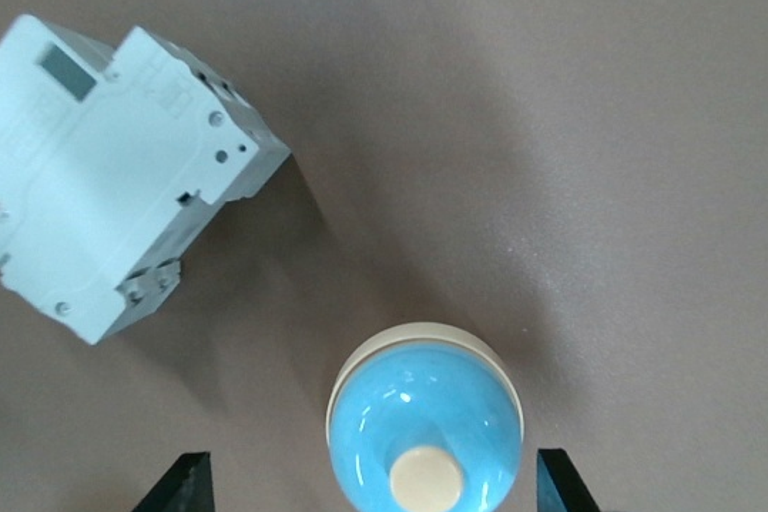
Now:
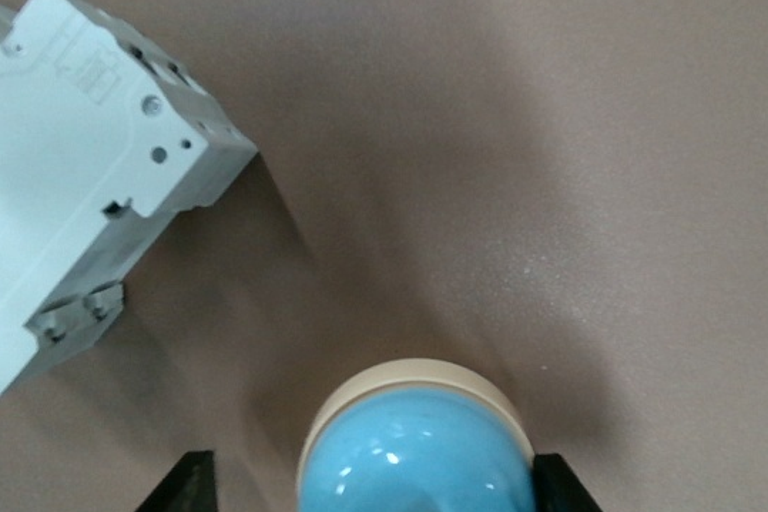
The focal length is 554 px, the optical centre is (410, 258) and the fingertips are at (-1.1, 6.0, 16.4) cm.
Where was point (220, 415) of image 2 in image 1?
[259, 368]
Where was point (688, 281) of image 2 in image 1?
[643, 259]
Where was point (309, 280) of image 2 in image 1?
[332, 257]
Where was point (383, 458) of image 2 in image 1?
[397, 397]
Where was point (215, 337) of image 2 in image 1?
[255, 304]
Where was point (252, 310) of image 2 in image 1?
[285, 282]
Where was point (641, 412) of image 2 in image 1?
[605, 367]
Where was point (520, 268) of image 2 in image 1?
[504, 248]
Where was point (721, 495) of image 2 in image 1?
[672, 436]
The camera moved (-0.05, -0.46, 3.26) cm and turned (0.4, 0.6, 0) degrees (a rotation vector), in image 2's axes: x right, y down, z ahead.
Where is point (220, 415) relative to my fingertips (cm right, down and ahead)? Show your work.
Match in image 1: (259, 368)
Lens distortion: small
Without the rotation = (259, 368) rotated by (-0.4, -0.6, 0) degrees = (253, 372)
Parallax in y = 372 − 415 = -43 px
Pixels from centre = 372 − 258 = 114 px
Depth = (focal length × move down − pixels from centre × move ahead) ÷ parallax = (554 × (-0.46) − 114 × 3.26) ÷ (-43) = (-254.84 − 371.64) ÷ (-43) = -626.48 ÷ (-43) = 14.6 cm
Right of the camera = (x − centre x) × depth ÷ focal length = (220 − 410) × 14.6 ÷ 554 = -5.0 cm
Down from the camera = (y − centre y) × depth ÷ focal length = (415 − 258) × 14.6 ÷ 554 = 4.1 cm
From the fingertips = (right, down, depth) − fingertips = (-5.0, 4.1, 14.6) − (-1.1, 6.0, 16.4) = (-3.9, -1.9, -1.8) cm
Between the fingers? no
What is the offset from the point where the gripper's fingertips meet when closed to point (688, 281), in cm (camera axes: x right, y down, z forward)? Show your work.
Match in image 1: (643, 259)
Lens distortion: small
Without the rotation = (643, 259) rotated by (-0.4, -0.6, 0) degrees = (636, 263)
Parallax in x = 636 − 688 = -52 px
Pixels from centre = 636 − 410 = 226 px
Depth = (focal length × move right − pixels from centre × move ahead) ÷ parallax = (554 × (-0.05) − 226 × 3.26) ÷ (-52) = (-27.7 − 736.76) ÷ (-52) = -764.46 ÷ (-52) = 14.7 cm
Right of the camera = (x − centre x) × depth ÷ focal length = (688 − 410) × 14.7 ÷ 554 = 7.4 cm
Down from the camera = (y − centre y) × depth ÷ focal length = (281 − 258) × 14.7 ÷ 554 = 0.6 cm
From the fingertips = (right, down, depth) − fingertips = (7.4, 0.6, 14.7) − (-1.1, 6.0, 16.4) = (8.5, -5.4, -1.7) cm
Between the fingers? no
